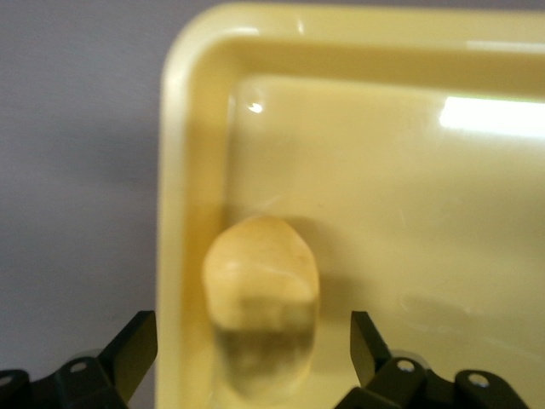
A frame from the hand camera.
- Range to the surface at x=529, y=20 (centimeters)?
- About 13.7 centimeters from the camera.
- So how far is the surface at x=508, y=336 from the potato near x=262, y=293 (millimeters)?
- My estimate is 141 millimeters.
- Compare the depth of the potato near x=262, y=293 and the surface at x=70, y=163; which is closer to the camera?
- The potato near x=262, y=293 is closer to the camera.
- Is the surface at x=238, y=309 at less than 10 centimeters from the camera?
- no
